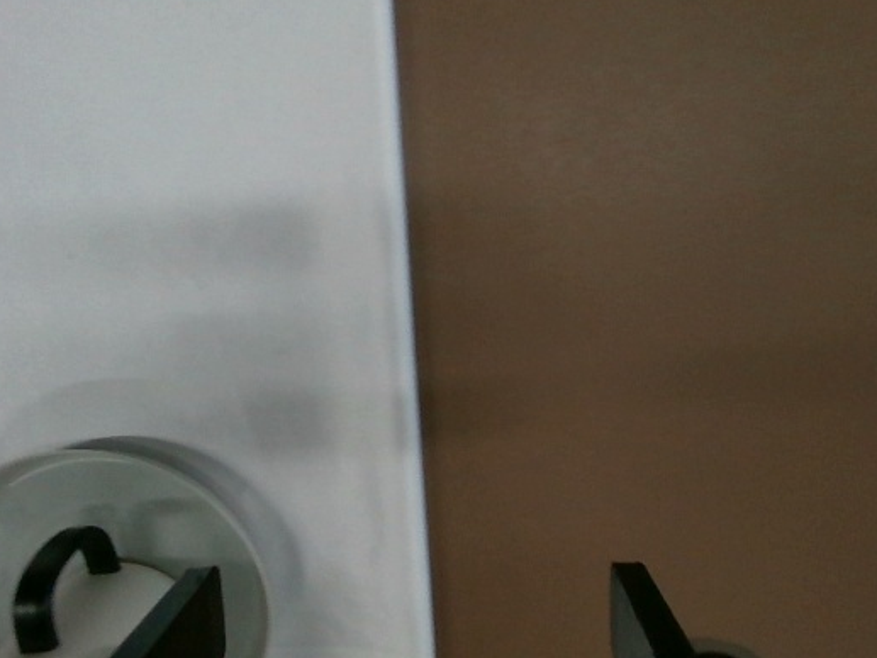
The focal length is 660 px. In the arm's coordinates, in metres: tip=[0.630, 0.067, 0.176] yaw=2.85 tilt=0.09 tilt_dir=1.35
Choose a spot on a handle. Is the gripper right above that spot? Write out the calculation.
Handle: at (33, 606)
Going straight down, the gripper lands at: (434, 376)
Error right in the picture ≈ -0.177 m
Error up in the picture ≈ -0.084 m
Picture right, in the arm's axes = (cos(yaw), sin(yaw)) = (cos(2.85), sin(2.85)) = (-0.958, 0.287)
Picture up, in the arm's axes = (-sin(yaw), cos(yaw)) = (-0.287, -0.958)
Move = error right * picture right + error up * picture up = -0.177 * (-0.958, 0.287) + (-0.084) * (-0.287, -0.958) = (0.194, 0.030) m
Goal = tip + move = (0.630, 0.067) + (0.194, 0.030) = (0.824, 0.097) m
Length of the move = sqrt(0.194^2 + 0.030^2) = 0.196 m
Lined up (within 0.02 m)? 0.196 >= 0.02, so no
